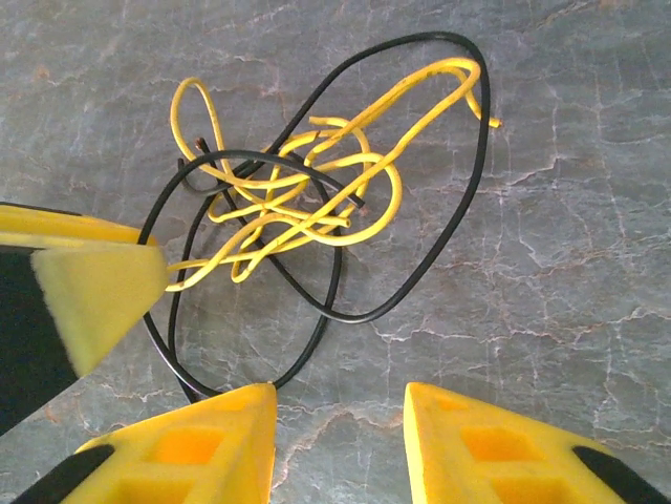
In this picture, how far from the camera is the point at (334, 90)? ~198mm.
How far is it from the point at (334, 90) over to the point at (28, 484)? ~256mm.
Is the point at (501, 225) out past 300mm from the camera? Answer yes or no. No.
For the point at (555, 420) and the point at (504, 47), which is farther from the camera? The point at (504, 47).
